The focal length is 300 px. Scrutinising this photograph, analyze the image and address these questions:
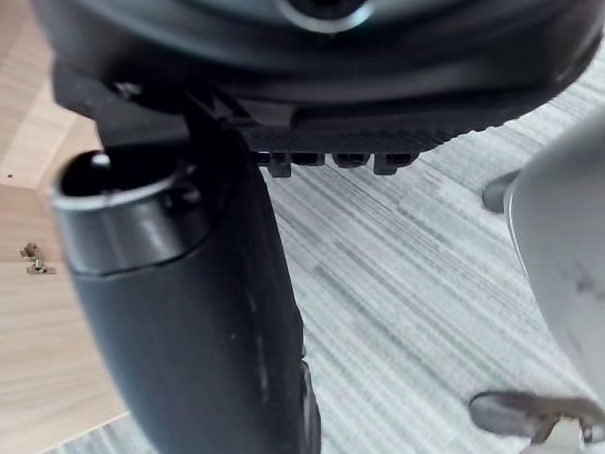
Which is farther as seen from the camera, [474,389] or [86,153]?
[474,389]

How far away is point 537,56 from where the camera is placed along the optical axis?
46mm

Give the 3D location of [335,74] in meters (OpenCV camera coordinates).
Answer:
(0.005, -0.024, 0.047)

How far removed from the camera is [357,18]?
41 mm

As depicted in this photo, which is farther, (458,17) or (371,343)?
(371,343)

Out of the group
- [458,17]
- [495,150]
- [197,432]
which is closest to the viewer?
[458,17]

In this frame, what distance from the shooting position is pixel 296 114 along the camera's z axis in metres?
0.06

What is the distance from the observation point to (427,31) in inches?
1.66

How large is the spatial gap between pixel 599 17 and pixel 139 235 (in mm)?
79

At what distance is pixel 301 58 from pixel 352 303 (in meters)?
0.60

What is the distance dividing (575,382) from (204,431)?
2.065 feet

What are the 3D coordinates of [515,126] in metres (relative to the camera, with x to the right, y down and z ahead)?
(0.382, -0.180, 0.532)

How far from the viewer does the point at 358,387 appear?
587mm

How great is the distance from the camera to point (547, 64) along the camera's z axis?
1.89 inches

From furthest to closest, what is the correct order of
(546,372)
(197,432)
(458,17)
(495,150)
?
1. (495,150)
2. (546,372)
3. (197,432)
4. (458,17)

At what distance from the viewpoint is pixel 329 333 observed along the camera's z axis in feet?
2.05

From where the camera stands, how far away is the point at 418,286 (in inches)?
22.21

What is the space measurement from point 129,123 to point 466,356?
619 mm

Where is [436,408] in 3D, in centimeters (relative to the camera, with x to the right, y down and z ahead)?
(24.0, 32.7, 53.0)

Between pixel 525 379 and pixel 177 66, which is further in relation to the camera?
pixel 525 379

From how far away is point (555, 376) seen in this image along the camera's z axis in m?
0.47

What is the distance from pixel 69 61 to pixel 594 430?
0.70 metres

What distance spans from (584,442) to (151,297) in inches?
26.57
